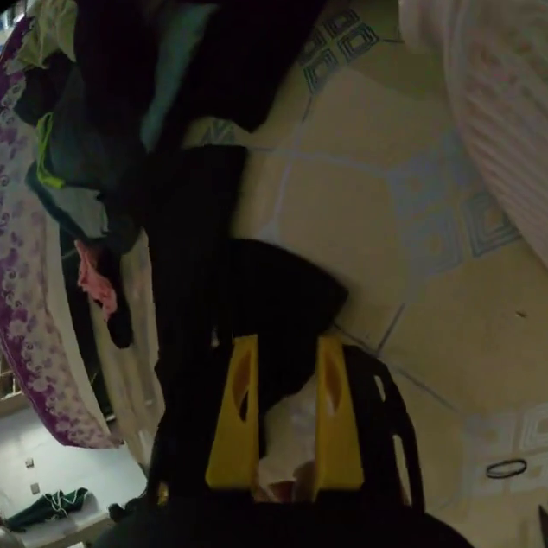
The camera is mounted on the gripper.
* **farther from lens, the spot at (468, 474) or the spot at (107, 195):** the spot at (107, 195)
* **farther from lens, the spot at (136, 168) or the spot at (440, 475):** the spot at (136, 168)
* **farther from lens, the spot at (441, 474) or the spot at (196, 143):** the spot at (196, 143)
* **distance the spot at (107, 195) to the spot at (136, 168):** 208 mm
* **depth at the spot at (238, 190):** 238 mm
